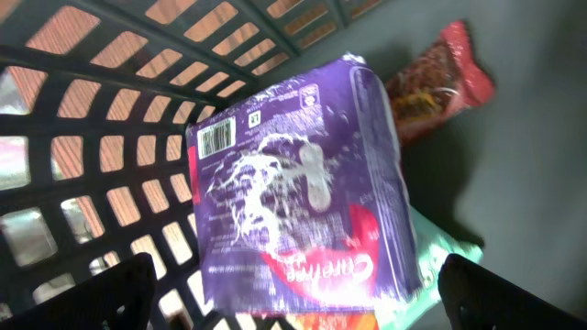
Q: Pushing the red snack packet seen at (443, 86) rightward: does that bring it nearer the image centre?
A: No.
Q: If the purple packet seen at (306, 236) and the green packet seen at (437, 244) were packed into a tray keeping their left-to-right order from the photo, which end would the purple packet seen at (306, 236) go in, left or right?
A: Left.
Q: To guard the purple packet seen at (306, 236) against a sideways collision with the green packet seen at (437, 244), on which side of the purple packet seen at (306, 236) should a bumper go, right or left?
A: Right.
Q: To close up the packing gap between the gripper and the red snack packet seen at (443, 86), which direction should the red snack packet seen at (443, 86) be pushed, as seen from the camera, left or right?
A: Left.
